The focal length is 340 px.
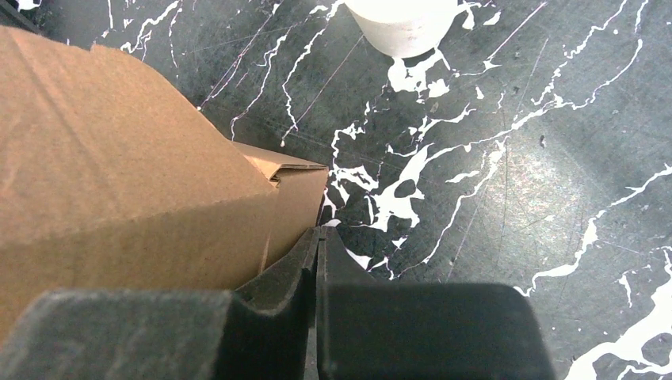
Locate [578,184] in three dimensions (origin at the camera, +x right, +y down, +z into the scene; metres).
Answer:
(0.088, -0.003, 0.124)

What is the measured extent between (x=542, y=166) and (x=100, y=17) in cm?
22.3

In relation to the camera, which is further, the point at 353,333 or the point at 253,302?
the point at 253,302

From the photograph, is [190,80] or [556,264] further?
[190,80]

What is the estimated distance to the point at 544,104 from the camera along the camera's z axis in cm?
12.4

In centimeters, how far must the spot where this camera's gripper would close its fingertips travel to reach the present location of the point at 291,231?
2.4

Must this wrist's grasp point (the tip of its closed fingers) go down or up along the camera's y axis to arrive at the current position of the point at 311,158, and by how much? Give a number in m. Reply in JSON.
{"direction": "up", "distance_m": 0.033}

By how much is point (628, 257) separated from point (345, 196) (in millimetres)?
107

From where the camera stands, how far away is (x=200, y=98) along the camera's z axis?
0.166 m

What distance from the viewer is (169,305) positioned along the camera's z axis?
0.032 metres

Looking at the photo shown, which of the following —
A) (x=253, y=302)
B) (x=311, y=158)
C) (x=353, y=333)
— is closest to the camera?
(x=353, y=333)

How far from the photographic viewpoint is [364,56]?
141 millimetres

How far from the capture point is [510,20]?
124mm

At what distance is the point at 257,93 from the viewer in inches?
6.16

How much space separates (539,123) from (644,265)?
0.062 meters

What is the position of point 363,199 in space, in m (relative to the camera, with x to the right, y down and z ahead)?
(0.011, 0.003, 0.148)

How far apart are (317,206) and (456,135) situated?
6.3 centimetres

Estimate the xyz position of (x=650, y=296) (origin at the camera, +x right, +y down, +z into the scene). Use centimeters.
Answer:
(11.2, 3.7, 12.1)

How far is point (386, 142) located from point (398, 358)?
119 millimetres

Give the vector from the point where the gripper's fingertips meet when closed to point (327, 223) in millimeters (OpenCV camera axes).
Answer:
(4, -4, 5)

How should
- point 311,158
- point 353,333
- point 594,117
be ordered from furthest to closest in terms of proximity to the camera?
1. point 311,158
2. point 594,117
3. point 353,333

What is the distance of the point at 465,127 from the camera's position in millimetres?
133

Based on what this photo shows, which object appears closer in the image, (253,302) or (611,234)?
(253,302)

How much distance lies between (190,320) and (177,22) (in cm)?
17.5

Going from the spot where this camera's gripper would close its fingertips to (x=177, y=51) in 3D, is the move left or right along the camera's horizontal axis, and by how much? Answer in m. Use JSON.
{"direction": "left", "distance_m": 0.070}

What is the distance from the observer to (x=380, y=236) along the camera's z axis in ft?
0.483

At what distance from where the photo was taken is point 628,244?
0.121m
